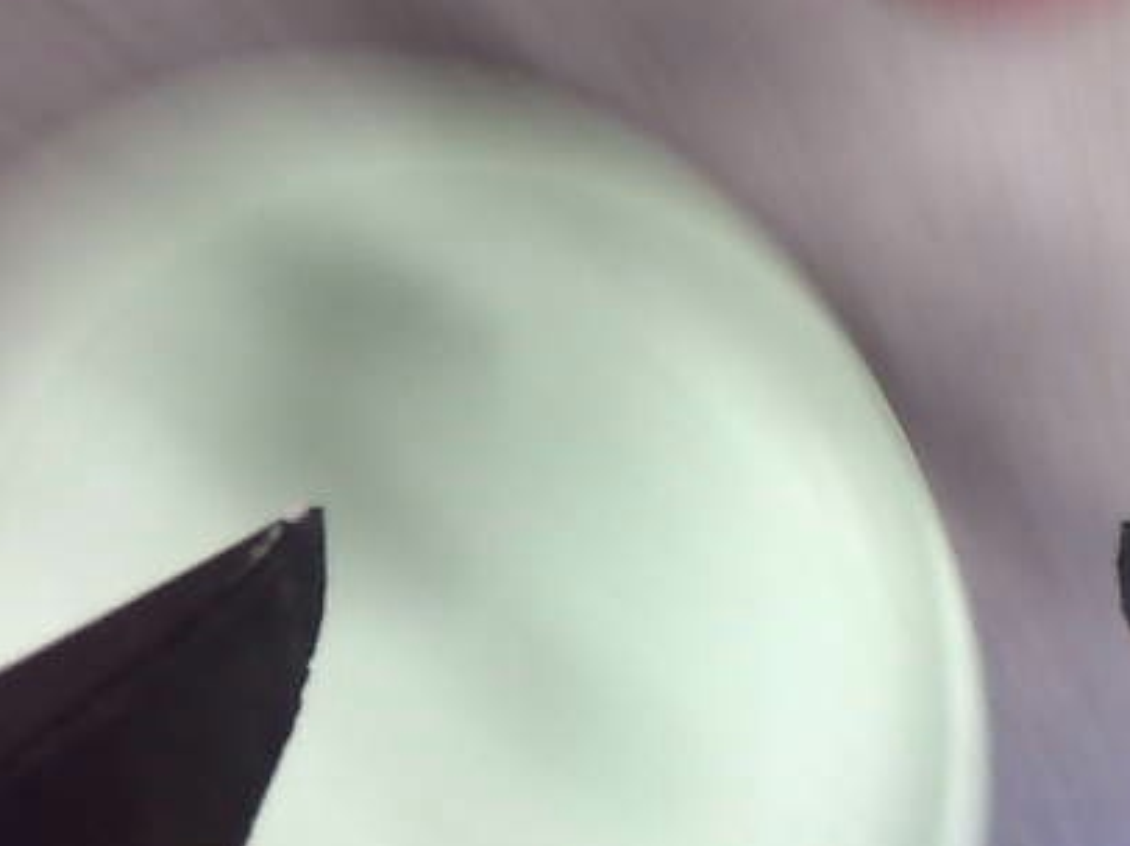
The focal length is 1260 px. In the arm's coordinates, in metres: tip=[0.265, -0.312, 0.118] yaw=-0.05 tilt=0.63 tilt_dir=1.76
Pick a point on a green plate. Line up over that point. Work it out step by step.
Green plate: at (644, 691)
Going straight down, the gripper lands at: (819, 572)
Error right in the image ≈ -0.032 m
Error up in the image ≈ -0.020 m
Image right, in the arm's axes = (cos(yaw), sin(yaw)) = (cos(-0.05), sin(-0.05)) = (0.999, -0.050)
Image up, in the arm's axes = (-sin(yaw), cos(yaw)) = (0.050, 0.999)
Move = error right · image right + error up · image up = -0.032 · (0.999, -0.050) + (-0.020) · (0.050, 0.999) = (-0.033, -0.018) m
New position = tip + move = (0.265, -0.312) + (-0.033, -0.018) = (0.232, -0.330) m
Distance to move = √((-0.033)² + (-0.018)²) = 0.038 m
Lined up before moving (within 0.02 m)? 0.038 ≥ 0.02, so no
